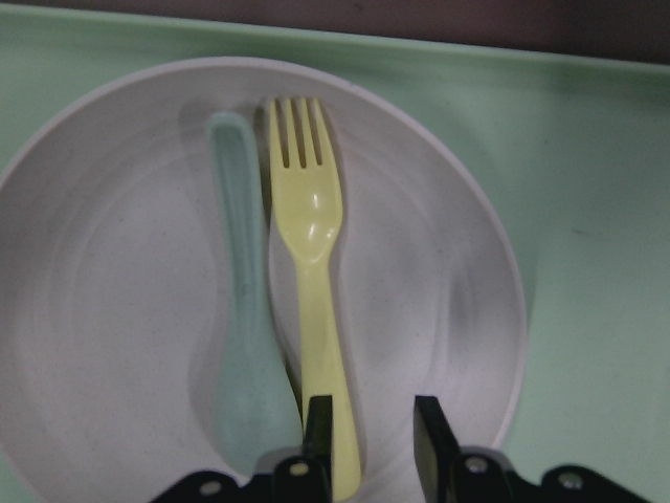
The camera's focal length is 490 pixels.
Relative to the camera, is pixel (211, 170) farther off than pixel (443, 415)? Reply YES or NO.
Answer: YES.
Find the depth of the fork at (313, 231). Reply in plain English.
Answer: The depth of the fork at (313, 231) is 7.0 inches.
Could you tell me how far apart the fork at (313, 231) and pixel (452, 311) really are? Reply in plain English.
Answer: The direct distance between the fork at (313, 231) and pixel (452, 311) works out to 2.5 inches.
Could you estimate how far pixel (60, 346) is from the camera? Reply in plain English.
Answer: In camera coordinates, pixel (60, 346) has a depth of 7.5 inches.
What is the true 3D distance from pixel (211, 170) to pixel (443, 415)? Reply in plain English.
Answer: Straight-line distance, pixel (211, 170) to pixel (443, 415): 4.5 inches.
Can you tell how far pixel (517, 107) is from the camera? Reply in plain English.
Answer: As far as I can tell, pixel (517, 107) is 7.1 inches from the camera.
